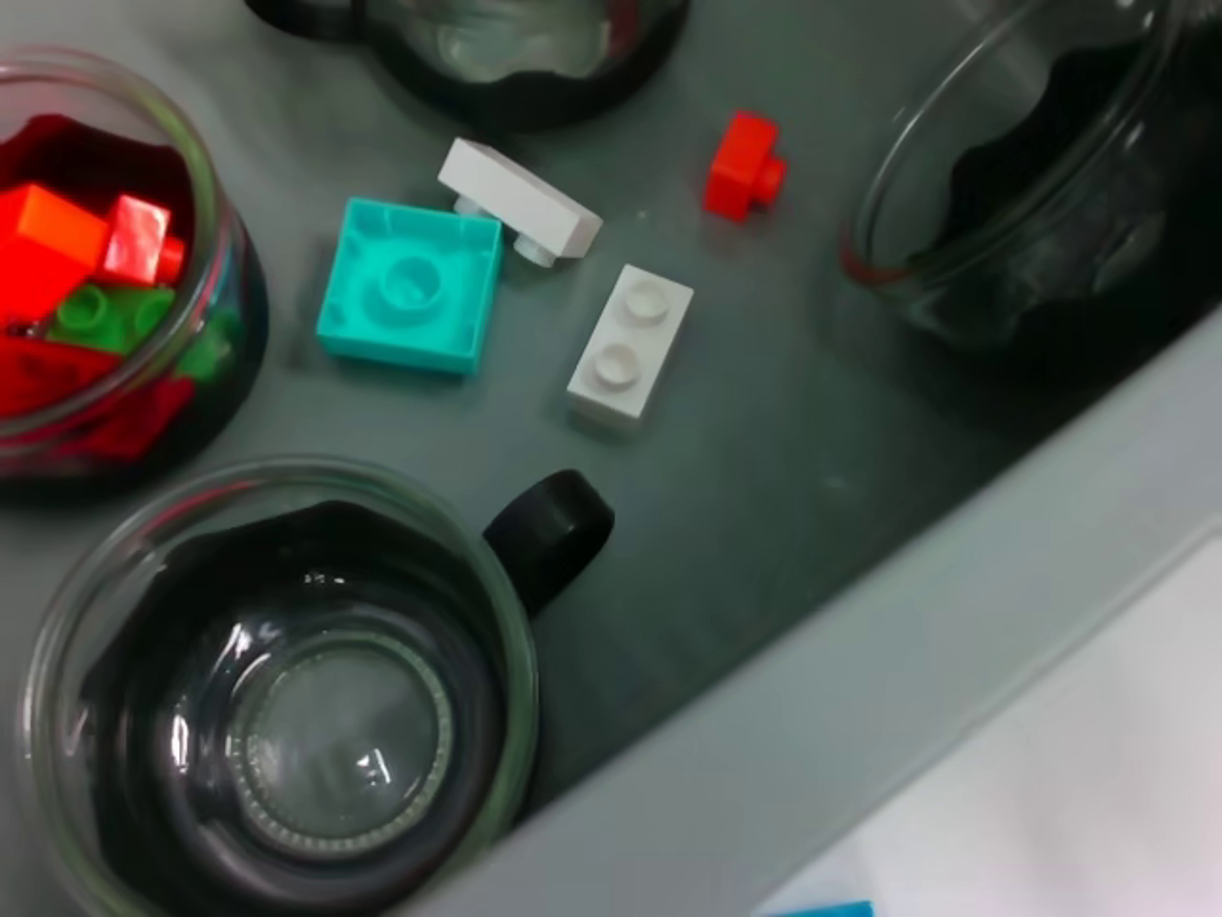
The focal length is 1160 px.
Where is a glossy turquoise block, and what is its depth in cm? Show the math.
Pixel: (407, 287)
Opposite edges: (331, 274), (492, 300)
Apparent size = sqrt((492 - 331)**2 + (300 - 274)**2) = 163 px
True size ~ 3.2 cm
Distance = focal length * true size / apparent size = 1160 * 3.2 / 163 = 22.8 cm
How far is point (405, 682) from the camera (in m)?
0.21
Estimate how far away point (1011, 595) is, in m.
0.07
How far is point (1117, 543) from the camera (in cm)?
7.3
